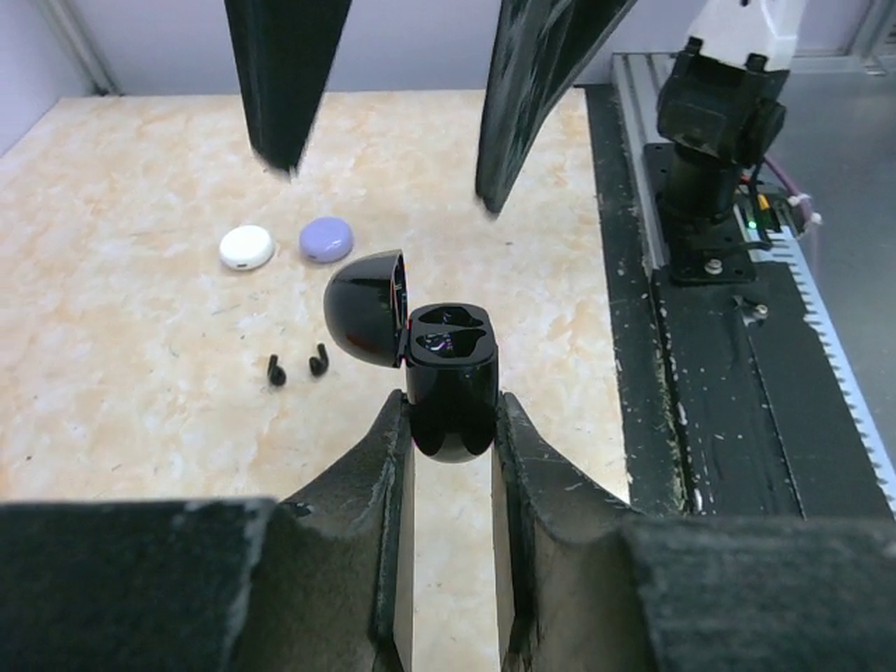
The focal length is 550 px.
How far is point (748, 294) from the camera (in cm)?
44.5
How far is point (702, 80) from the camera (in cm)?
40.3
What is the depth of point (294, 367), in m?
0.44
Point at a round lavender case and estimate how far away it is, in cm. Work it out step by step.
Pixel: (325, 241)
Edges: (300, 240), (352, 240)
Size in pixels = 352 - 300 = 52 px
Actual size ~ 4.8 cm
Distance from the camera = focal length * actual size / size in pixels = 550 * 4.8 / 52 = 50.8 cm
